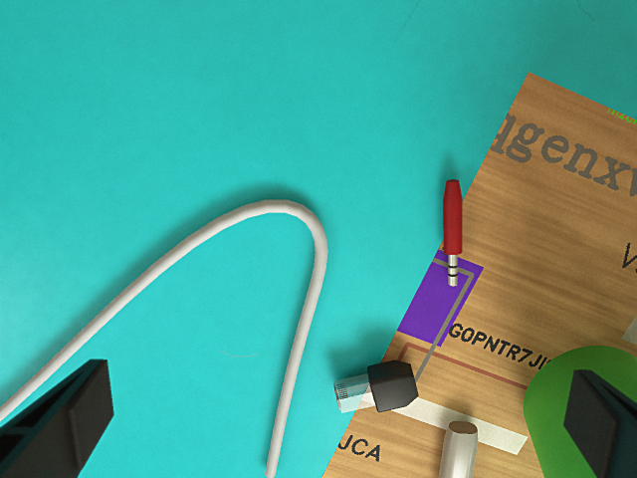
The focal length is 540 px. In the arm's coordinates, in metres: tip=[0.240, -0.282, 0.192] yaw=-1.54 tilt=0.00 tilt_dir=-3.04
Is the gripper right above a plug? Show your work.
Plug: at (452, 227)
Going straight down, the gripper lands at: (332, 238)
Offset right in the image: about 0.044 m
Offset up in the image: about 0.008 m
Image right, in the arm's axes = (cos(yaw), sin(yaw)) = (cos(-1.54), sin(-1.54)) = (0.031, -1.000)
Image up, in the arm's axes = (-sin(yaw), cos(yaw)) = (1.000, 0.031)
Move = offset right * image right + offset up * image up = 0.044 * (0.031, -1.000) + 0.008 * (1.000, 0.031) = (0.009, -0.044) m
Target = tip + move = (0.240, -0.282) + (0.009, -0.044) = (0.249, -0.326) m
Length of the move = sqrt(0.009^2 + (-0.044)^2) = 0.045 m
Lined up (within 0.02 m)? 0.045 >= 0.02, so no
